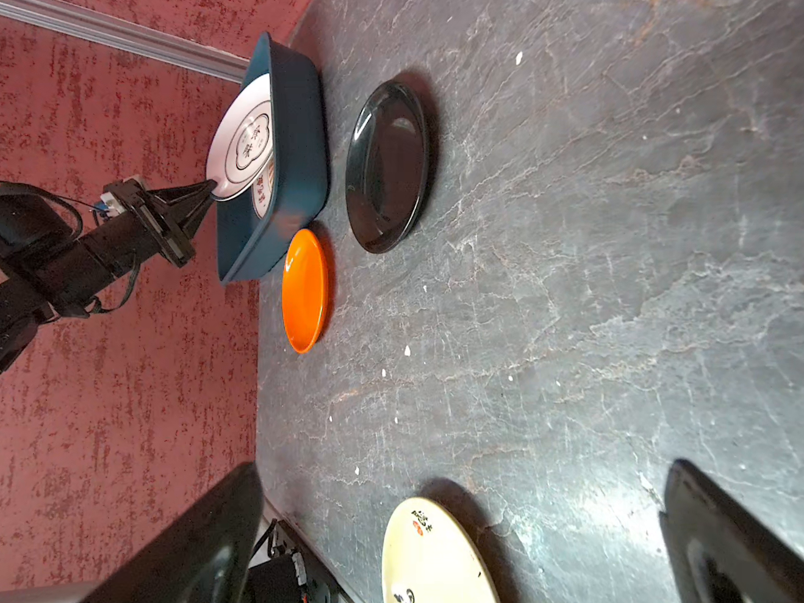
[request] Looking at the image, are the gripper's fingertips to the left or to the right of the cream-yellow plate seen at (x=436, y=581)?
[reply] right
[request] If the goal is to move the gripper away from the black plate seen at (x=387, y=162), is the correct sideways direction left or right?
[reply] right
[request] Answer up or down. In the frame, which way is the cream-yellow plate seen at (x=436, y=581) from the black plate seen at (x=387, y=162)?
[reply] down
